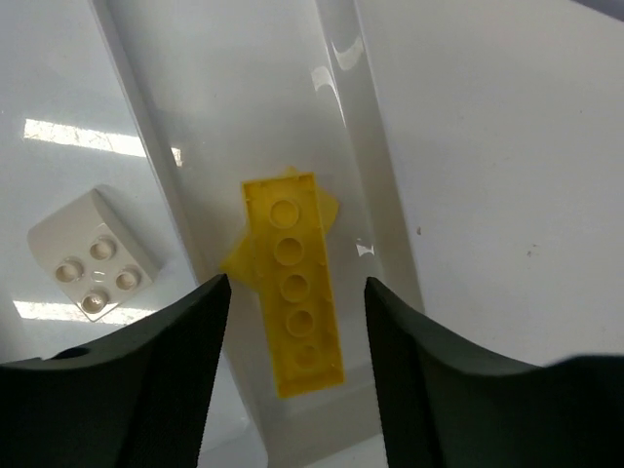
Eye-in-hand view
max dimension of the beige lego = 48 mm
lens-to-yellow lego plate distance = 163 mm
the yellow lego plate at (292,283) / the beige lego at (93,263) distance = 84 mm
